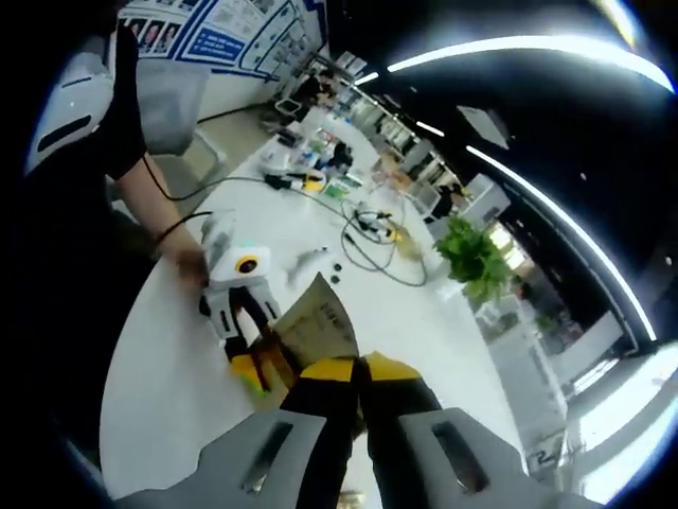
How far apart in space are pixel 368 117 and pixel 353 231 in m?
5.946

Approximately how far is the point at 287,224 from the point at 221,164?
25.53 inches

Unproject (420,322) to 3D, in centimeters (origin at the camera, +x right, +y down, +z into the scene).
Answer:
(19.4, 21.0, 65.1)

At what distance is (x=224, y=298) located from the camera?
0.223m

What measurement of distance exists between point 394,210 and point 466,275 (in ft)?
2.135

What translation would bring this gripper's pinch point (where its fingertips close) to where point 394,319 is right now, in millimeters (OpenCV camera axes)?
(90, 119, 450)

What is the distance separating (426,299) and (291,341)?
27.78 inches

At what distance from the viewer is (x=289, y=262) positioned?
46.8 cm

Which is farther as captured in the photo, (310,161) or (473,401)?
(310,161)

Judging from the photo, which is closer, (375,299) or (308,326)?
(308,326)

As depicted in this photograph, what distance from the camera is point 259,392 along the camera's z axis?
0.611ft

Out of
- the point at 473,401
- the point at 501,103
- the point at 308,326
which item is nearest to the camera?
the point at 308,326

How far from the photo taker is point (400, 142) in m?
5.706

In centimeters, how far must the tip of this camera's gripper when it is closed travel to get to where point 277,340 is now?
9.2

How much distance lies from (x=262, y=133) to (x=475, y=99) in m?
3.714

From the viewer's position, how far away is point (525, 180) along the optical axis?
347.4cm

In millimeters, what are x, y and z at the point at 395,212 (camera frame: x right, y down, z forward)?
(224, -239, 1270)

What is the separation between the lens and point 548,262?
3.883 m

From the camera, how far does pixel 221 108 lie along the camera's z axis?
8.182ft

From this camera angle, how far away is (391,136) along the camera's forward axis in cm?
564.7

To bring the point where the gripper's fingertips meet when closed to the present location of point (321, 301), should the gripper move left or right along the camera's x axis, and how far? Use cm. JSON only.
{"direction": "left", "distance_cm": 3.3}

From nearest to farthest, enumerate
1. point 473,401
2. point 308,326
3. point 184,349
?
point 308,326 → point 184,349 → point 473,401

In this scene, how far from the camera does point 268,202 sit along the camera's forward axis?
0.556 metres

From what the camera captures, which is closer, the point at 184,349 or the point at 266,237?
the point at 184,349

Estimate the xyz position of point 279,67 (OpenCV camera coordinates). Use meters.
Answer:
(-1.602, -3.857, 3.238)

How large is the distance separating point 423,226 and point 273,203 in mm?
1169

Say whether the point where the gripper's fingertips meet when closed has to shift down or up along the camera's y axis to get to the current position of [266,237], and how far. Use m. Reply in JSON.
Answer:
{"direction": "up", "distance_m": 0.093}
